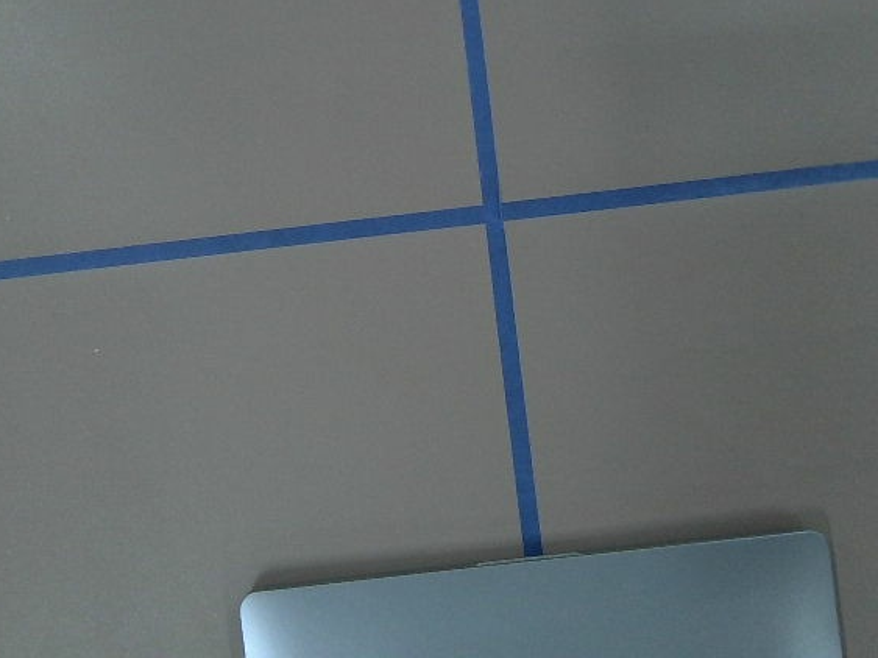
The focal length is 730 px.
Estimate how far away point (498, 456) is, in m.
0.380
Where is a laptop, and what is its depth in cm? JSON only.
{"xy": [755, 596], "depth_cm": 36.4}
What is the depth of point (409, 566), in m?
0.380
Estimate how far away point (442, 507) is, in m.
0.380
